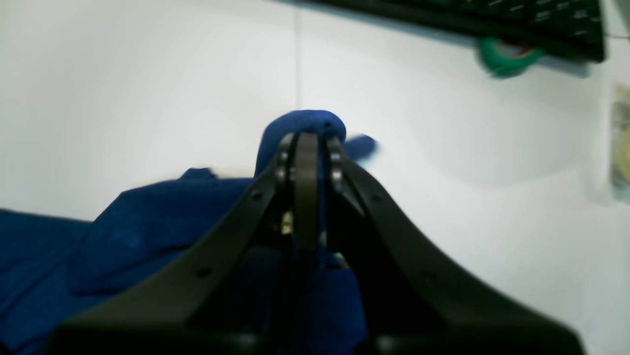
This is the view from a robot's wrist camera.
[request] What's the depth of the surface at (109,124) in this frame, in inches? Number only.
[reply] 9.9
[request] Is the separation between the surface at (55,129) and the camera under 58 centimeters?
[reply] yes
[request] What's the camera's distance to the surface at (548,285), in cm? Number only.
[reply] 22.1
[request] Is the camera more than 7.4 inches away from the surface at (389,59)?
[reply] yes
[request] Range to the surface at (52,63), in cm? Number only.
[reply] 26.4
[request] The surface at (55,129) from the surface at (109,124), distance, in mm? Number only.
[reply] 51
